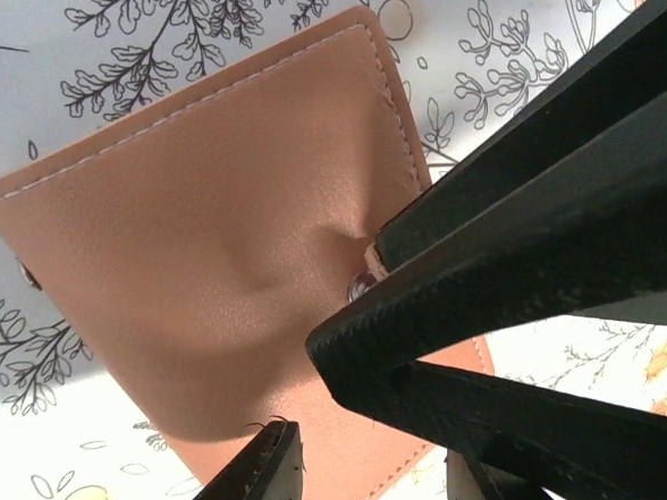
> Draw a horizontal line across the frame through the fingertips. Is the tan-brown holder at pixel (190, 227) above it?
Yes
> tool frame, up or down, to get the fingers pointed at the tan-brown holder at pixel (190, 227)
Up
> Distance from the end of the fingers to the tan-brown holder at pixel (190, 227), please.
About 5.4 centimeters
